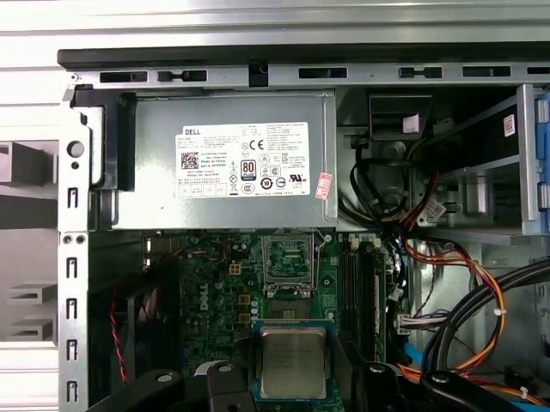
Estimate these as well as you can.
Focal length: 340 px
the power supply at pixel (x=232, y=158) how wide
[centimetres]
Answer:
around 7.8 cm
How long is the power supply at pixel (x=232, y=158) please, in centimetres?
Answer:
around 11.6 cm
How far is the power supply at pixel (x=232, y=158) from me, looking through this camera, in centimetres?
Answer:
around 19.8 cm
